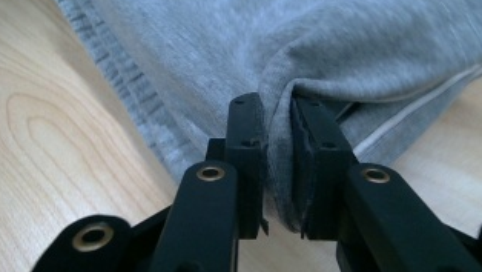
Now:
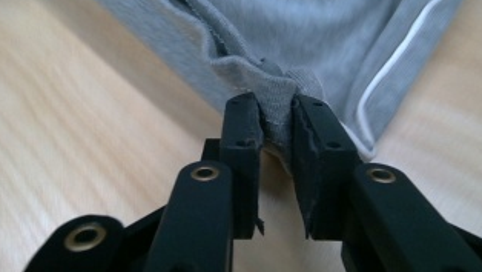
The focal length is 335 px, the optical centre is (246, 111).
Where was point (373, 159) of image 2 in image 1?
hidden
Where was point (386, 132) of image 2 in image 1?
hidden
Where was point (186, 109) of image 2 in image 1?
hidden
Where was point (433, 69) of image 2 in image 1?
[442, 134]
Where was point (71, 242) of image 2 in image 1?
on the gripper
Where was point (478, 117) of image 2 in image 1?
out of view
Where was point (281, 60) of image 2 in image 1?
hidden
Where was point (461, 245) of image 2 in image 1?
on the gripper
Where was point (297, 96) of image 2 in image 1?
on the gripper
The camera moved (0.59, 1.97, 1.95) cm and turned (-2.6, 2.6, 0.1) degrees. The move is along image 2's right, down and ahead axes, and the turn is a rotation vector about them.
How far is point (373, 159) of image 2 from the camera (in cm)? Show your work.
Same point in image 1: hidden, so can't triangulate
Depth ≈ 10.6 cm
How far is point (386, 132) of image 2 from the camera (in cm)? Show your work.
Same point in image 1: hidden, so can't triangulate
Depth ≈ 10.9 cm
